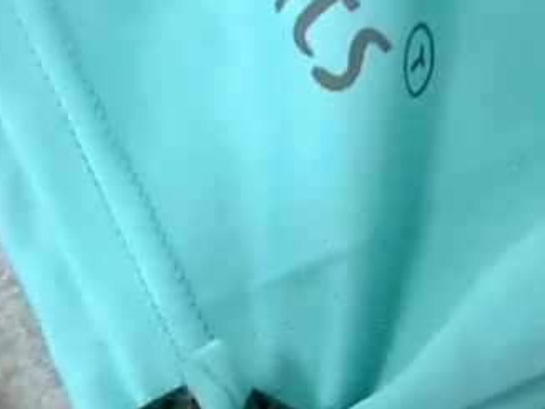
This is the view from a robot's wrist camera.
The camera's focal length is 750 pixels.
**Question:** What's the z-distance of the point at [314, 85] from the camera?
**Answer:** 13.2 centimeters

**Question:** How far does the camera sit from the point at [392, 300]?
**Answer:** 13.1 centimeters

**Question:** Depth estimate for the point at [429, 185], please.
**Answer:** 13.2 centimeters

**Question:** Distance of the point at [414, 316] from the lens?
**Answer:** 13.0 centimeters

**Question:** distance from the point at [414, 316] to the point at [495, 241]?
**Answer:** 1.9 centimeters

**Question:** Estimate how far from the lens the point at [495, 241] is.
**Answer:** 13.0 centimeters

